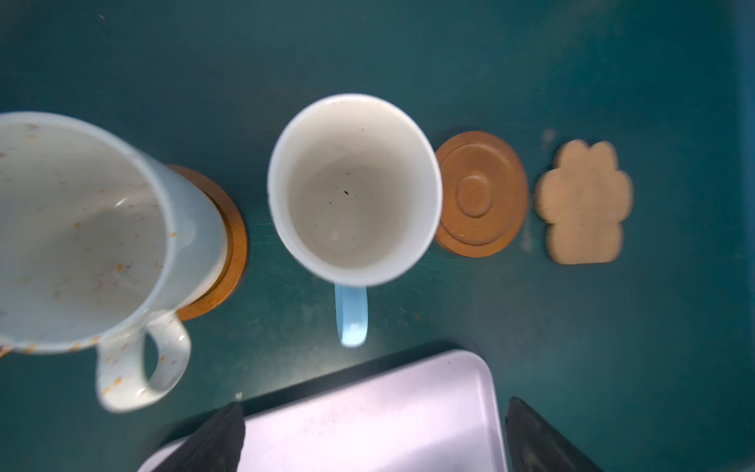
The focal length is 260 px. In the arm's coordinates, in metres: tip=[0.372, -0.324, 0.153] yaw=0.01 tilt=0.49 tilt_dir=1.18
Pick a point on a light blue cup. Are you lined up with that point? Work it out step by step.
Light blue cup: pixel (355, 187)
Where the gripper would land: (336, 320)
Gap right in the picture: about 0.014 m
Gap up in the picture: about 0.105 m
Picture right, in the arm's axes = (cos(yaw), sin(yaw)) = (cos(0.01), sin(0.01)) = (1.000, 0.010)
Picture up, in the arm's axes = (-sin(yaw), cos(yaw)) = (-0.010, 1.000)
Move = gap right * picture right + gap up * picture up = 0.014 * (1.000, 0.010) + 0.105 * (-0.010, 1.000) = (0.013, 0.105) m
Goal = tip + move = (0.372, -0.324) + (0.013, 0.105) = (0.385, -0.219) m
Distance to move = sqrt(0.013^2 + 0.105^2) = 0.106 m
Lined up (within 0.02 m)? 0.106 >= 0.02, so no
